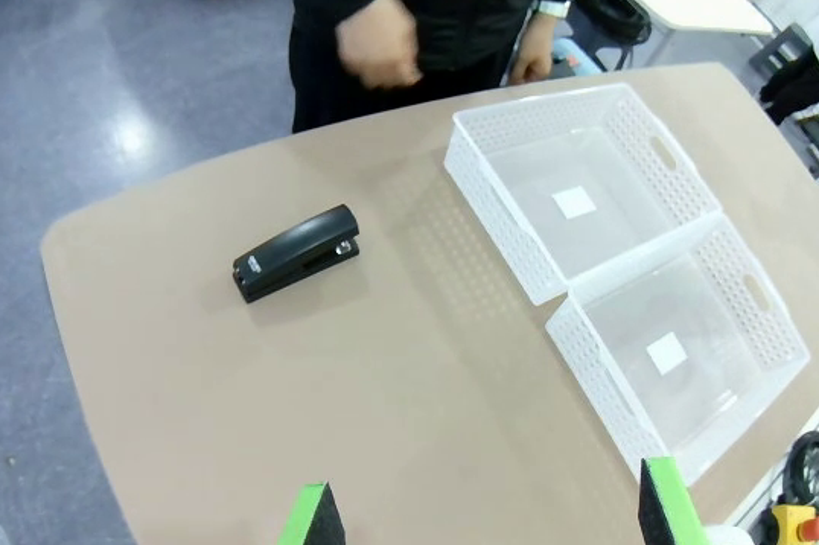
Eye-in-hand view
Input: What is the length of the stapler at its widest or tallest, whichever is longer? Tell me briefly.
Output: Around 11.7 centimetres long.
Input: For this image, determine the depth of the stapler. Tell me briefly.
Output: About 46.0 centimetres.
